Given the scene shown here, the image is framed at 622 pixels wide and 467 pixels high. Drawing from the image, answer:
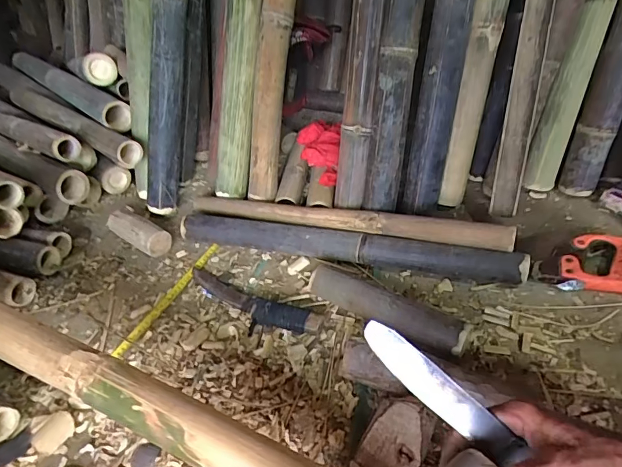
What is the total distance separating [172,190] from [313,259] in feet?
1.199

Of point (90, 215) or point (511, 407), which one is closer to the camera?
point (511, 407)

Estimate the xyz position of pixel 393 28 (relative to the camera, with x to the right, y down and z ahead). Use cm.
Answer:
(13.6, -33.7, 71.4)

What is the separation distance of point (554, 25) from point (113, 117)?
902 millimetres

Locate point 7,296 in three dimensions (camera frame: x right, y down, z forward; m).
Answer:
(-0.565, 0.118, 0.808)

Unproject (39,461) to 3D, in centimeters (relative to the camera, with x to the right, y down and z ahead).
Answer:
(-38.0, 31.9, 60.7)

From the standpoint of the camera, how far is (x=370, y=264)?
79.5cm

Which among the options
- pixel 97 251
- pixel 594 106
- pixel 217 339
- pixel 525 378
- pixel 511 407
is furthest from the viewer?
pixel 97 251

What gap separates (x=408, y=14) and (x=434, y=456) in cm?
63.8

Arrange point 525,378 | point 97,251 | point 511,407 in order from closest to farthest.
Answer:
point 511,407, point 525,378, point 97,251

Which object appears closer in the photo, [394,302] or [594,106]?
[394,302]

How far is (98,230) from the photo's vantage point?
98.9 centimetres

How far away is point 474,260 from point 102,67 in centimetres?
91.4

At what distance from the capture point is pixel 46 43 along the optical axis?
193.8 cm

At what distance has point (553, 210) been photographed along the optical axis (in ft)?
2.822

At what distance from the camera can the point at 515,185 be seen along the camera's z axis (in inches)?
31.72

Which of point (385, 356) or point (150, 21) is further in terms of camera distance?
point (150, 21)

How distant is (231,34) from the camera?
2.946ft

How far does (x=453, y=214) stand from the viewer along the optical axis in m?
0.893

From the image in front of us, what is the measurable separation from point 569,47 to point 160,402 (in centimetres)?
85.6

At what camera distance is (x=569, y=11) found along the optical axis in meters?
0.722

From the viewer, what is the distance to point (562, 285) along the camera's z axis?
71.2 centimetres

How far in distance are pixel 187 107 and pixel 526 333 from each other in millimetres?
804
